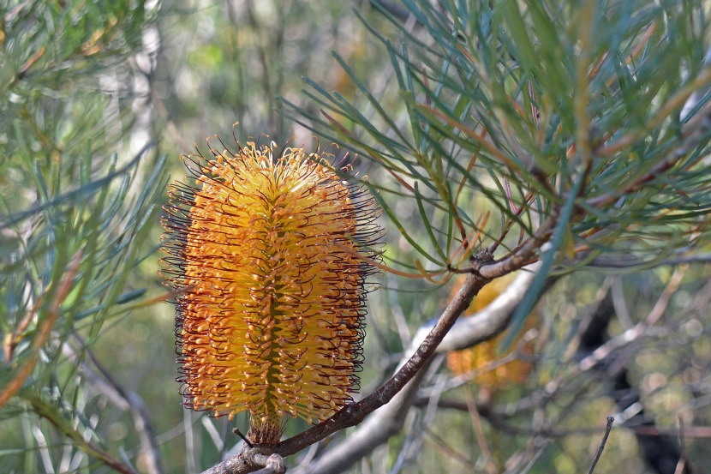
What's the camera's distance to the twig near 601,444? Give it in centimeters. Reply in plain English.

The twig near 601,444 sits about 51.1 centimeters away.

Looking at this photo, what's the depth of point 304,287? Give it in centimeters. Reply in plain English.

That's 50.0 centimeters.

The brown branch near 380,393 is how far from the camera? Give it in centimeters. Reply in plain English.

It's roughly 48.8 centimeters from the lens.

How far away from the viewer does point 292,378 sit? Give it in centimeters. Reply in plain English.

Roughly 50.2 centimeters from the viewpoint.

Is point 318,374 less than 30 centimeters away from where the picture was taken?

No

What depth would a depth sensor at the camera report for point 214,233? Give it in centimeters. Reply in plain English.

It's 51.3 centimeters away.

